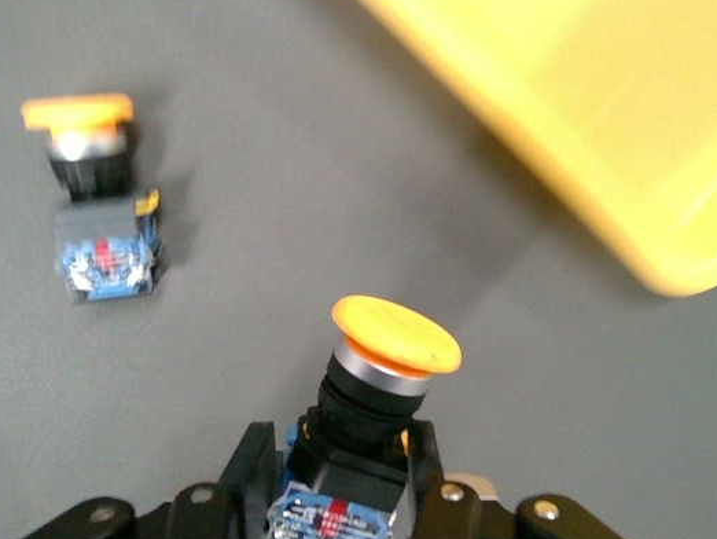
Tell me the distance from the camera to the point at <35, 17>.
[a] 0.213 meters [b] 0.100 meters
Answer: [a]
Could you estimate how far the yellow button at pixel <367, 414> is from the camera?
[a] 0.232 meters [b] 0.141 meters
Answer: [b]
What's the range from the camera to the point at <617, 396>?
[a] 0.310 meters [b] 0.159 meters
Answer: [a]
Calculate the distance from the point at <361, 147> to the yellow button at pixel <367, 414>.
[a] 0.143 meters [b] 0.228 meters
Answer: [a]
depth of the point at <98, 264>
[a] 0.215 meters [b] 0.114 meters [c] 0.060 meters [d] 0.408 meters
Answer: [a]
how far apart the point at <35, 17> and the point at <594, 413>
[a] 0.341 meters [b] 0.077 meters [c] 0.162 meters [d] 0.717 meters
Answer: [a]
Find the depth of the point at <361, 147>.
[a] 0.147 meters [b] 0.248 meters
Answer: [b]
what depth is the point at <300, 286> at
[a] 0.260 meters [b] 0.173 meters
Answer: [a]
